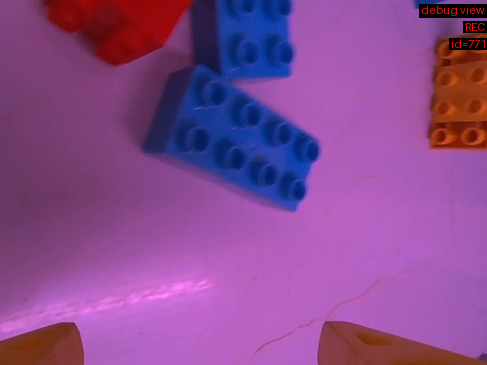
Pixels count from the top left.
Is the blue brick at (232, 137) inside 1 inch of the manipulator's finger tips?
no
